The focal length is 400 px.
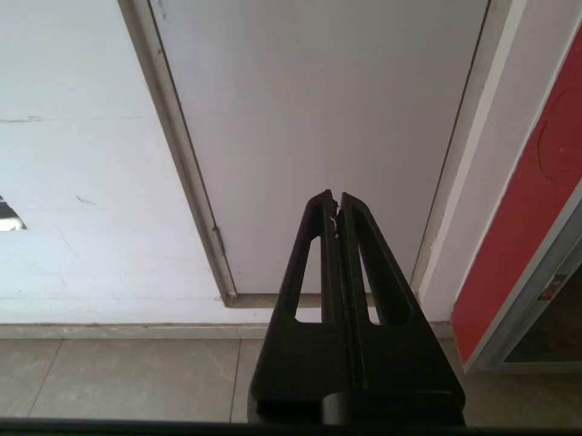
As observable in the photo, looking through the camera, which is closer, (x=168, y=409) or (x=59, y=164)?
(x=59, y=164)

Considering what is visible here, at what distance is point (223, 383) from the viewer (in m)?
1.19

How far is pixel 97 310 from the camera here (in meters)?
1.22

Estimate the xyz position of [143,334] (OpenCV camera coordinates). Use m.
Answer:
(-0.477, 0.377, 1.284)

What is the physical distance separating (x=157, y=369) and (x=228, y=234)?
564mm

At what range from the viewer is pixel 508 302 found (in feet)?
2.58

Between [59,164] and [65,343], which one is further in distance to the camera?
[65,343]

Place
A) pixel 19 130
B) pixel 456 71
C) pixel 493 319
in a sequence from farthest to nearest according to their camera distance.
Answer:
pixel 493 319, pixel 19 130, pixel 456 71

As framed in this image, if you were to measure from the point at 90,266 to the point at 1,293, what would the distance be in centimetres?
35.6

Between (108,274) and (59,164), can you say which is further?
(108,274)

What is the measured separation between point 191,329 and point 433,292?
74.7 cm

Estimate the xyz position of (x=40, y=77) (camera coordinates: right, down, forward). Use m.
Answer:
(-0.413, -0.233, 0.661)

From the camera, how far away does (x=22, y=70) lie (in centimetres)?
65.4

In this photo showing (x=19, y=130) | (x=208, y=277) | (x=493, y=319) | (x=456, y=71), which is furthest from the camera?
(x=208, y=277)

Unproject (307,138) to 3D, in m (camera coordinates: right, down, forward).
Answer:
(0.032, -0.155, 0.771)

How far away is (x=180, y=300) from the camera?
115.5cm

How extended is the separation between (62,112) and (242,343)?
33.52 inches

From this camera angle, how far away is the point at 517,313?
795 millimetres

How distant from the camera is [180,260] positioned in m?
1.01

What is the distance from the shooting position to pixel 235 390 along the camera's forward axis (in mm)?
1177

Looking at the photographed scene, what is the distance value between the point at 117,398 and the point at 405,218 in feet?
3.25

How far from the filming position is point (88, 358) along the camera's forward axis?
1.28 m

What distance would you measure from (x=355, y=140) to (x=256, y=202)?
0.27 m
